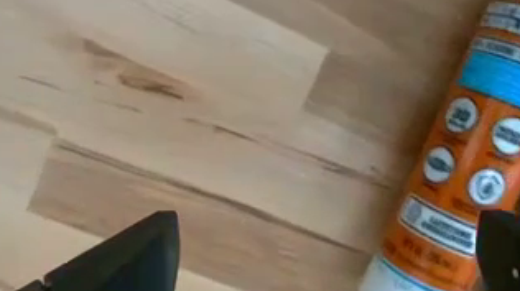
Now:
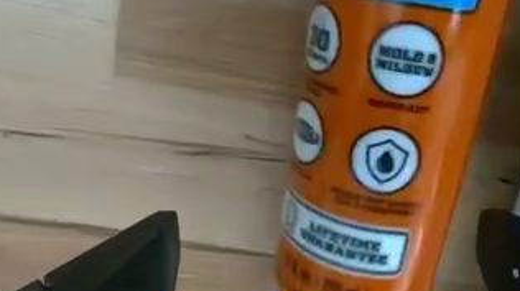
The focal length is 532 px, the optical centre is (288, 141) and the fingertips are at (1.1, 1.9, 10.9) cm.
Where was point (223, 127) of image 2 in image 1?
[359, 158]
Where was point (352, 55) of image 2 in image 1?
[484, 127]
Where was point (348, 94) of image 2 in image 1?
[474, 147]
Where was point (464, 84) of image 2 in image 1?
out of view
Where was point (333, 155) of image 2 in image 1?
[457, 179]
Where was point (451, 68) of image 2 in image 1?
out of view
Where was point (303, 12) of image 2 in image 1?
[426, 100]
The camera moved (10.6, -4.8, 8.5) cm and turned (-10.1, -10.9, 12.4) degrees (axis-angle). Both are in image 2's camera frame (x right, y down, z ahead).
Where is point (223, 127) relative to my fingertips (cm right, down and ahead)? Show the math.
Same point in image 1: (359, 158)
Lens distortion: small
Corrected for the turn = (359, 158) rotated by (10.1, 10.9, -12.4) degrees = (459, 35)
Disparity in x = 459 - 223 = 236 px
Pixels from centre = 459 - 288 = 171 px
Depth = (focal length * move right - pixels from centre * move ahead) / disparity = (532 * 10.6 - 171 * 8.5) / 236 = (5639.2 - 1453.5) / 236 = 4185.7 / 236 = 17.7 cm
Right of the camera = (x - centre x) * depth / focal length = (223 - 288) * 17.7 / 532 = -2.2 cm
Down from the camera = (y - centre y) * depth / focal length = (127 - 141) * 17.7 / 532 = -0.5 cm
Offset = (right, down, depth) - fingertips = (-2.2, -0.5, 17.7) - (1.1, 1.9, 10.9) = (-3.3, -2.4, 6.8) cm
Between the fingers? no
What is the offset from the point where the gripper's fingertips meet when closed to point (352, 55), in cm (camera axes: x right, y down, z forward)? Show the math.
Same point in image 1: (484, 127)
Lens distortion: small
Corrected for the turn = (484, 127) rotated by (10.1, 10.9, -12.4) degrees = (597, -33)
Disparity in x = 597 - 352 = 245 px
Pixels from centre = 597 - 288 = 309 px
Depth = (focal length * move right - pixels from centre * move ahead) / disparity = (532 * 10.6 - 309 * 8.5) / 245 = (5639.2 - 2626.5) / 245 = 3012.7 / 245 = 12.3 cm
Right of the camera = (x - centre x) * depth / focal length = (352 - 288) * 12.3 / 532 = 1.5 cm
Down from the camera = (y - centre y) * depth / focal length = (55 - 141) * 12.3 / 532 = -2.0 cm
Offset = (right, down, depth) - fingertips = (1.5, -2.0, 12.3) - (1.1, 1.9, 10.9) = (0.4, -3.9, 1.4) cm
Between the fingers? no
